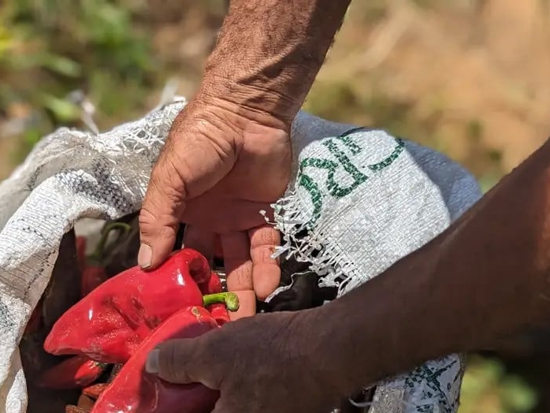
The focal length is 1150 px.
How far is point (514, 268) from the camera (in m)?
0.572
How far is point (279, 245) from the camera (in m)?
0.795
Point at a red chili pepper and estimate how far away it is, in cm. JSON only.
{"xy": [129, 308], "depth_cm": 74.7}
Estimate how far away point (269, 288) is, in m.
0.777
